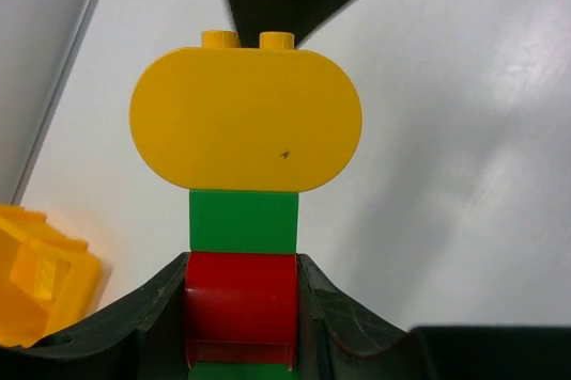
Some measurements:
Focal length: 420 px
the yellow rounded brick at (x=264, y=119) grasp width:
3.6 cm
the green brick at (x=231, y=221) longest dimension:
3.1 cm
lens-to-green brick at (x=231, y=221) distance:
12.1 cm
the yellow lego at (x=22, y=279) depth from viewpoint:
55.4 cm
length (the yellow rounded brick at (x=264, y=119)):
6.0 cm
